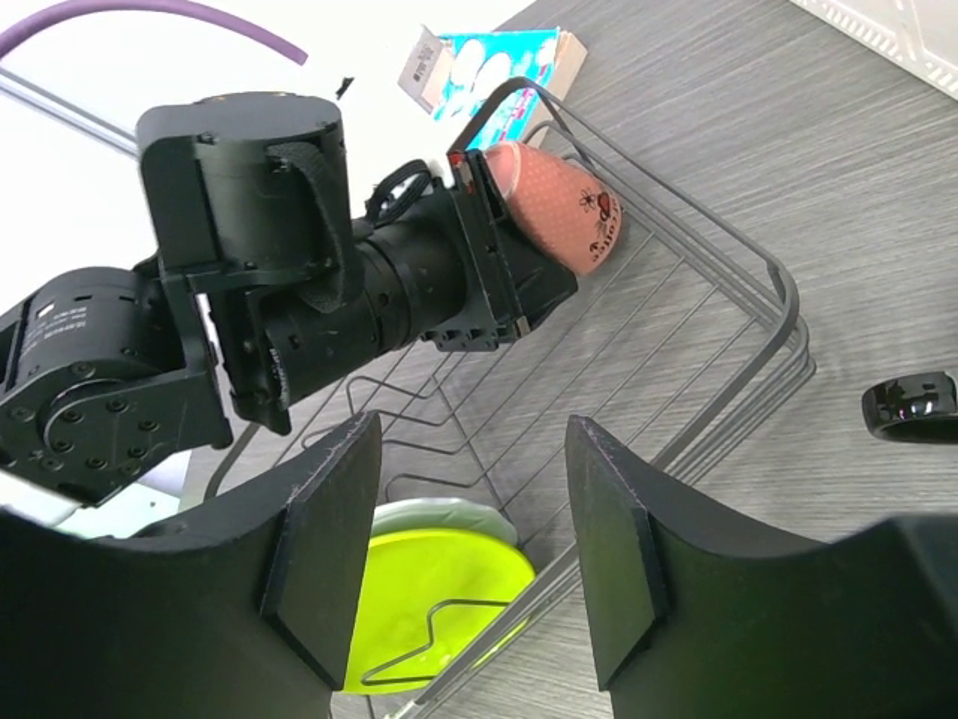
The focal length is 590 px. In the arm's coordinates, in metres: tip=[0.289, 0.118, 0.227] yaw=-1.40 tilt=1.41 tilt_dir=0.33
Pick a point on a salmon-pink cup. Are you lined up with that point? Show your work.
Salmon-pink cup: at (560, 205)
Going straight down, the gripper lands at: (769, 539)
Offset right in the picture ≈ -0.046 m
Offset up in the picture ≈ 0.178 m
Picture right, in the arm's axes = (cos(yaw), sin(yaw)) = (cos(-1.40), sin(-1.40)) = (0.170, -0.985)
Picture up, in the arm's axes = (-sin(yaw), cos(yaw)) = (0.985, 0.170)
Move = offset right × picture right + offset up × picture up = -0.046 × (0.170, -0.985) + 0.178 × (0.985, 0.170) = (0.168, 0.076) m
New position = tip + move = (0.289, 0.118) + (0.168, 0.076) = (0.457, 0.194) m
Length of the move = √(0.168² + 0.076²) = 0.184 m
Lined up (within 0.02 m)? 0.184 ≥ 0.02, so no
